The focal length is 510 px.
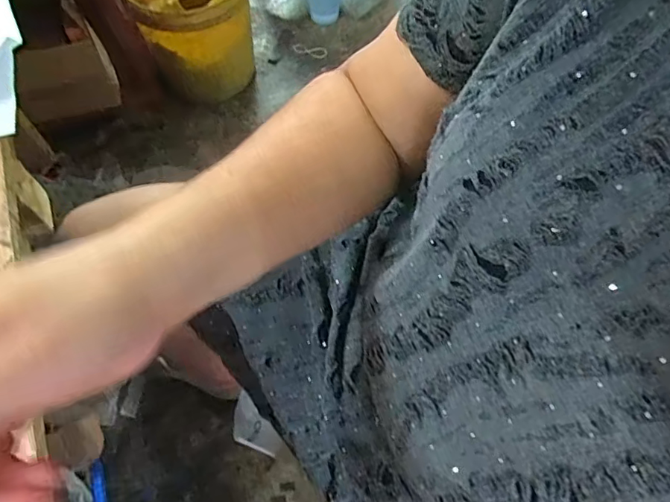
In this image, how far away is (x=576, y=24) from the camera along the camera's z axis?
171mm

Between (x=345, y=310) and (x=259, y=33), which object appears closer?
(x=345, y=310)

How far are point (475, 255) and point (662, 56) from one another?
0.314 ft

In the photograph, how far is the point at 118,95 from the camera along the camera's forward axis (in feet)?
3.753

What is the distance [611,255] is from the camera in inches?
7.18

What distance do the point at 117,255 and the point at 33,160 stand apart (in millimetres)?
1099

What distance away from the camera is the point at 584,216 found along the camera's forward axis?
18.6cm

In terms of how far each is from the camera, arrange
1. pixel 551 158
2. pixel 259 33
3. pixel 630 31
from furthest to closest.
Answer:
pixel 259 33
pixel 551 158
pixel 630 31

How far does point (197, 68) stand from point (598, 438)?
3.949 feet

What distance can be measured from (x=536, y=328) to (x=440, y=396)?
7.6cm

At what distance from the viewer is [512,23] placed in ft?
0.680

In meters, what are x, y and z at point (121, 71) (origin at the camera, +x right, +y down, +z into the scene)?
(-0.474, -0.400, 1.112)

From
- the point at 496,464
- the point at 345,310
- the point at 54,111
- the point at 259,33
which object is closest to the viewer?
the point at 496,464

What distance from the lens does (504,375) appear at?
0.233 metres

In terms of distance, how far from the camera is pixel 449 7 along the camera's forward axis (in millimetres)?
246

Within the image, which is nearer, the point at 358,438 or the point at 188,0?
the point at 358,438

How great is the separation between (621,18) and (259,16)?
1324mm

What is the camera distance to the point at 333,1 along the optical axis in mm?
1382

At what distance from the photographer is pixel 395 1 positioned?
1.439 meters

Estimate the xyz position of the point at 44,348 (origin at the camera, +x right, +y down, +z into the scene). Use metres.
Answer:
(-0.088, 0.029, 0.154)

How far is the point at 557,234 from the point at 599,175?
0.085 ft

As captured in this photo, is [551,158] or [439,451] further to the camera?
[439,451]

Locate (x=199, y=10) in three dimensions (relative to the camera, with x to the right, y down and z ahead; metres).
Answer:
(-0.271, -0.479, 0.993)
